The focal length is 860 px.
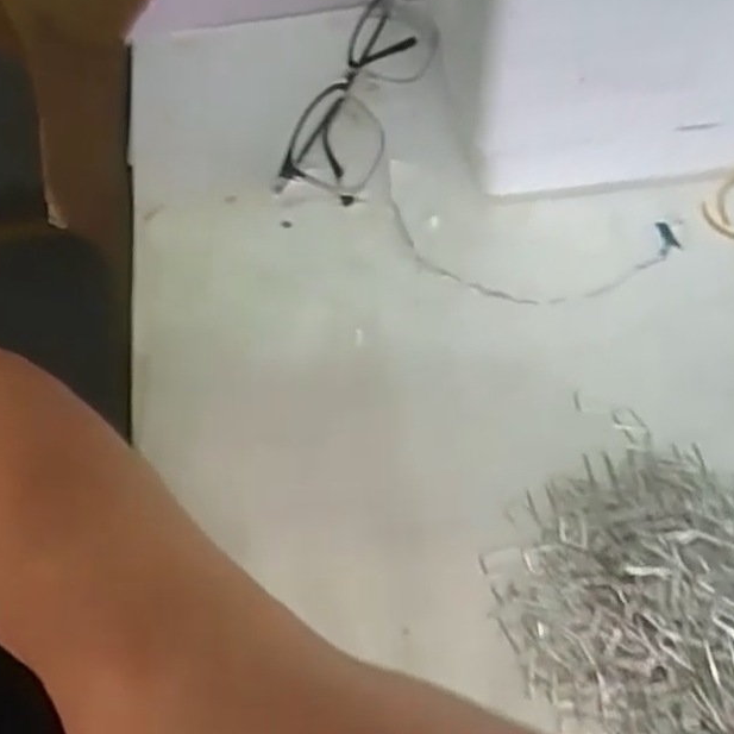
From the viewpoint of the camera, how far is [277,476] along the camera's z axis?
13.29 inches

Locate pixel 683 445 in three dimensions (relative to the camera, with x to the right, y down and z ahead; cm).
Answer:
(12.1, 3.0, 33.6)

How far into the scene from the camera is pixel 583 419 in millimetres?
347

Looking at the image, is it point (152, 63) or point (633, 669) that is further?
point (152, 63)

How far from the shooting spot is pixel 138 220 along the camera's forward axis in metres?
0.408

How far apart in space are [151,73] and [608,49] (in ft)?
0.916

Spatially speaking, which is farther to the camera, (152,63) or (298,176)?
(152,63)

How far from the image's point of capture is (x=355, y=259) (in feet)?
1.293

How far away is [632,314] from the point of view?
37.2cm

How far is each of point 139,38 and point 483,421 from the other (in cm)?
30.0

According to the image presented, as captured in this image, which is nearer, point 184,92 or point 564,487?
point 564,487

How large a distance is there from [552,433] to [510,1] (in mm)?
162

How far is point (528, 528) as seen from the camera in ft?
1.056

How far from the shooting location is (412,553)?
0.319m

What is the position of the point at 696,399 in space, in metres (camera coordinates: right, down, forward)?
(0.132, 0.013, 0.352)

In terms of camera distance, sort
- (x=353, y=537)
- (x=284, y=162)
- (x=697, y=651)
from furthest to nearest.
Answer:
(x=284, y=162), (x=353, y=537), (x=697, y=651)

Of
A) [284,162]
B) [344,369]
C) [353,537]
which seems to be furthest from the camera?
[284,162]

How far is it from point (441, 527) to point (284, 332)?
114 mm

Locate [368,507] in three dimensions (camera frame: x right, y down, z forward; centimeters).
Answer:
(0.0, 5.3, 33.0)

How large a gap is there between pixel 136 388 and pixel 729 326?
254 mm

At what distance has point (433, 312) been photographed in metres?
0.376

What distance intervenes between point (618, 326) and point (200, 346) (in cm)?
18.0

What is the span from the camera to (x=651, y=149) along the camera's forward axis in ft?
1.277
